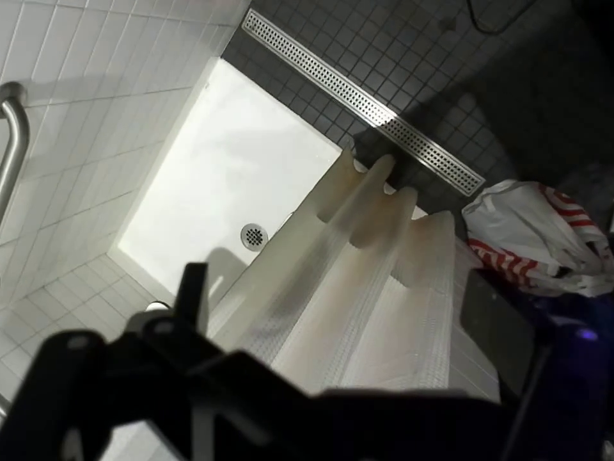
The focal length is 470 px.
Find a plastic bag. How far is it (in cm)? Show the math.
Location: (539, 236)
Opposite edges: (476, 197), (612, 288)
Apparent size = √((612 − 476)² + (288 − 197)²) = 164 px
Physical size ≈ 45.6 cm
Depth = focal length × physical size / apparent size = 470 × 45.6 / 164 = 130.7 cm
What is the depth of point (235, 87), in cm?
171.7
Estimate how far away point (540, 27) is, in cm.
132.7
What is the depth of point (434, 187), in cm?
156.8
